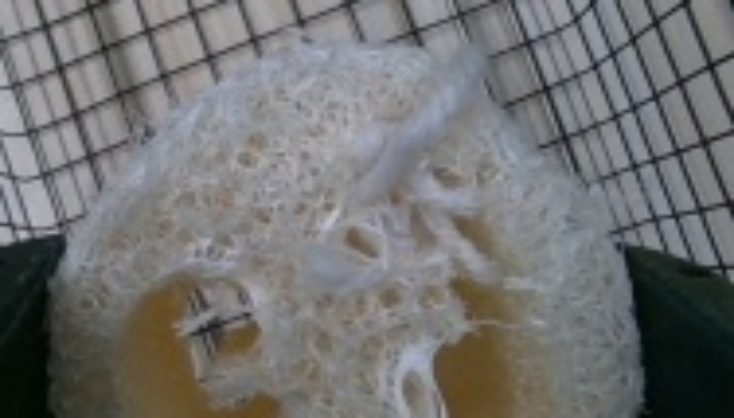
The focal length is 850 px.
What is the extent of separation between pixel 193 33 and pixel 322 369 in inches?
6.54

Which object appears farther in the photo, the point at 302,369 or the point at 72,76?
the point at 72,76

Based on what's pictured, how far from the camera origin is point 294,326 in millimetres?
71

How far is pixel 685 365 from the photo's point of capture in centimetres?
8.1

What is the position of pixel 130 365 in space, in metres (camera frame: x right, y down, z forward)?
(-0.021, 0.014, 0.072)

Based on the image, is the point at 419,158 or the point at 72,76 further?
the point at 72,76

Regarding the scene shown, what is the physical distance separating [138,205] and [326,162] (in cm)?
1.6

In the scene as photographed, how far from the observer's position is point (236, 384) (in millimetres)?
73

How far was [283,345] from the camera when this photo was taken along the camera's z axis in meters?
0.07

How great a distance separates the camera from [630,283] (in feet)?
0.29

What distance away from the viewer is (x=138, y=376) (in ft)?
0.24

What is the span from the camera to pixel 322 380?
7.2 cm

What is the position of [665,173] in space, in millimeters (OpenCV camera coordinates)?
(73, -9, 224)

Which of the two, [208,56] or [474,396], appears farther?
[208,56]

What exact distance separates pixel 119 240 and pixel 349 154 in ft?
0.07

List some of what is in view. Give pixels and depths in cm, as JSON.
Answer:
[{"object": "pale loofah sponge", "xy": [349, 330], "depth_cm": 7.1}]

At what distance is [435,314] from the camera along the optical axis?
72mm
